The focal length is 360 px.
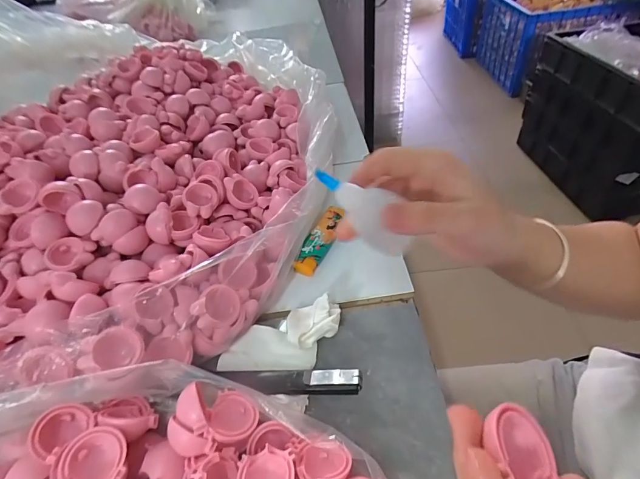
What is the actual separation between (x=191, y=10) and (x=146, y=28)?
0.12 metres

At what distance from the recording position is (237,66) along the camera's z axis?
55.0 centimetres

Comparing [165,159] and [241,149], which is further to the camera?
[241,149]

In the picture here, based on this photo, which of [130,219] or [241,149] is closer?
[130,219]

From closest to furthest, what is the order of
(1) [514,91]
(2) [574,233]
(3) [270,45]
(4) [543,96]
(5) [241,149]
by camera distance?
(2) [574,233] < (5) [241,149] < (3) [270,45] < (4) [543,96] < (1) [514,91]

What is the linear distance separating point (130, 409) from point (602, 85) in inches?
60.42

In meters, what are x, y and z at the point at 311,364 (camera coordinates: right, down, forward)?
(-0.006, 0.087, 0.252)

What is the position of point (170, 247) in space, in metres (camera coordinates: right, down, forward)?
(-0.124, 0.007, 0.304)

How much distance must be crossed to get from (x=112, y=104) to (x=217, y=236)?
255mm

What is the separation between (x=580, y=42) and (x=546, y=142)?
0.38m

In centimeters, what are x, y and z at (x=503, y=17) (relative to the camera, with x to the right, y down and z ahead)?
(111.9, -135.6, 221.6)

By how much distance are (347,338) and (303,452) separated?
0.08m

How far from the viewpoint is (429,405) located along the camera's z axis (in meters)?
0.23

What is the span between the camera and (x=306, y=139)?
1.335 feet

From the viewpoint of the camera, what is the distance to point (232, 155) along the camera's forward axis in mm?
367

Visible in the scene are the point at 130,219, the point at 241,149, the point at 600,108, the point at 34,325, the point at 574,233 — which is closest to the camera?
the point at 34,325

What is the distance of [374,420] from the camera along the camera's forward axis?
22.6 centimetres

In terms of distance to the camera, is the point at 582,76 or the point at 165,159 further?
the point at 582,76

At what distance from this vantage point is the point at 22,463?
197 millimetres

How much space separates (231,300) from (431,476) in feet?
0.54

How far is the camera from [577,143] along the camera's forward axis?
4.484 ft

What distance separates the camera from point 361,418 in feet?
0.75

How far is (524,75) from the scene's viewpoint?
79.09 inches
